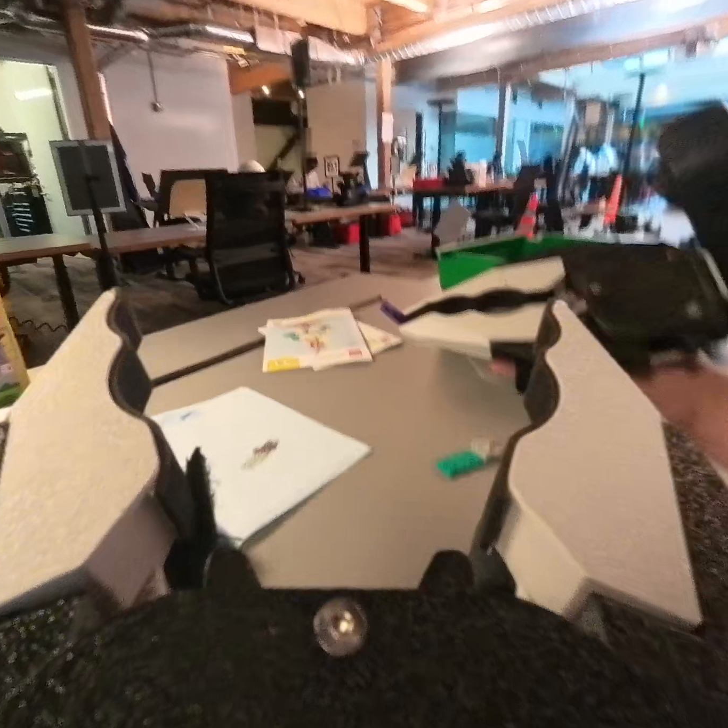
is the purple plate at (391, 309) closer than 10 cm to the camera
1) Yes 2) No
2
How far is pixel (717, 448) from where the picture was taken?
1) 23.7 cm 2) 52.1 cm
1
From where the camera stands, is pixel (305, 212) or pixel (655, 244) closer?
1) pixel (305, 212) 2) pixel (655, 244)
2
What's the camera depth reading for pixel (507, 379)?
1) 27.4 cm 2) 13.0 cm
1
